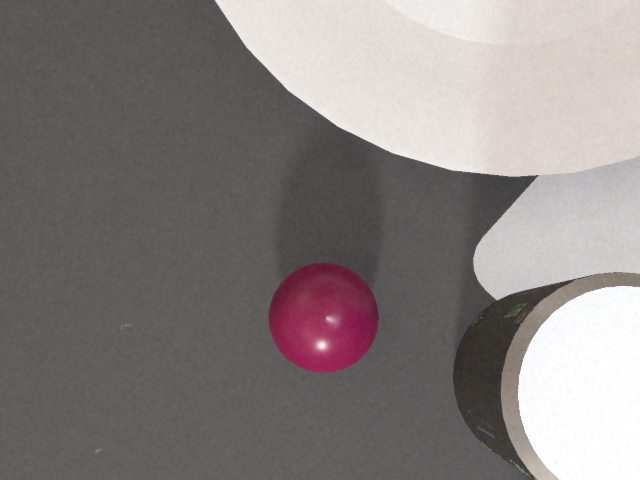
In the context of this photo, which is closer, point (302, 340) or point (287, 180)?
point (302, 340)

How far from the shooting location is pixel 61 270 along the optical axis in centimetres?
42.4

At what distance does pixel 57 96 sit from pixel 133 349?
102 millimetres

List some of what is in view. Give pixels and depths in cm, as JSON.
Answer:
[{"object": "ball", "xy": [323, 317], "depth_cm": 38.2}]

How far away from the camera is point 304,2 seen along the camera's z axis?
0.419 metres

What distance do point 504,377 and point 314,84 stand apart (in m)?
0.150

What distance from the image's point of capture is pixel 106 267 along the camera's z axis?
42.4 cm

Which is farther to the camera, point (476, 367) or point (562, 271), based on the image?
point (562, 271)

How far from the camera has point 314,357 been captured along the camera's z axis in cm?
38.7

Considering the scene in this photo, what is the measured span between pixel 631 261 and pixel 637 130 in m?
0.051

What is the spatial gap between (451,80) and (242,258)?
104 mm

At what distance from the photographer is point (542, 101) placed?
416mm

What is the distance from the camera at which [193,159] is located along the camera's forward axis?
428 mm

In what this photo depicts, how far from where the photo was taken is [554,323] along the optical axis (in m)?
0.300

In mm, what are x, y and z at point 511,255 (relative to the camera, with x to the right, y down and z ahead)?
(73, 6, 424)

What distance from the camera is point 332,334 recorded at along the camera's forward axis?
38.3cm

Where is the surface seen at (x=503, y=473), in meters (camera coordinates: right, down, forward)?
(0.069, 0.087, 0.417)

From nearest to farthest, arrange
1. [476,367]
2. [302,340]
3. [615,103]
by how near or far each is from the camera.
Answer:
1. [476,367]
2. [302,340]
3. [615,103]
